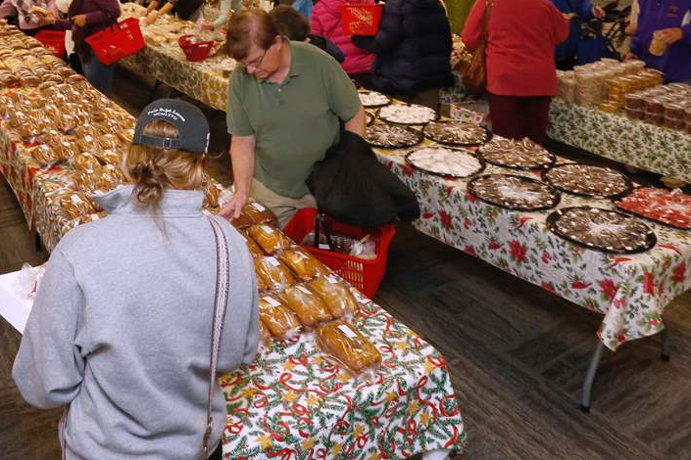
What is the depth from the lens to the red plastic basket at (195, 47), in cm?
591.8
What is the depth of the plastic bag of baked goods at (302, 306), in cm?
239.1
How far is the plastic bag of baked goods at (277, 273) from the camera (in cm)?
257.2
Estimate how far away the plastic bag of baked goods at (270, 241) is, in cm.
280.7
